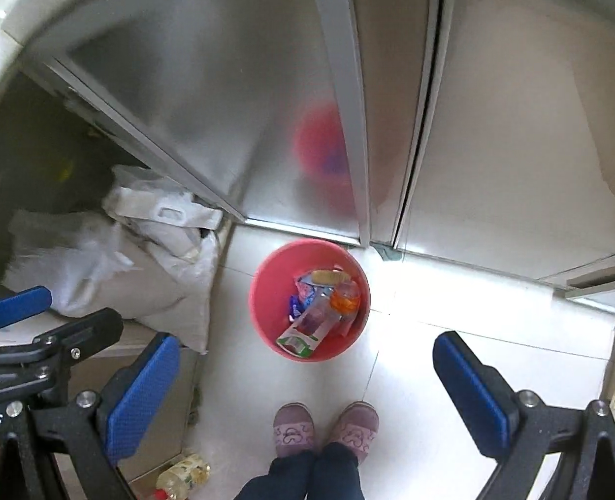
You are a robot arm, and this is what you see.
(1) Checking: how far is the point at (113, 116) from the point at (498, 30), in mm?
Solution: Estimated: 399 millimeters.
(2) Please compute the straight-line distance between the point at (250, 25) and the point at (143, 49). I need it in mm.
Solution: 101 millimeters or so.
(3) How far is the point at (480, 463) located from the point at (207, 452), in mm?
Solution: Best guess: 790 millimeters.
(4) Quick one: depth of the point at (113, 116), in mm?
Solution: Maybe 292 millimeters.
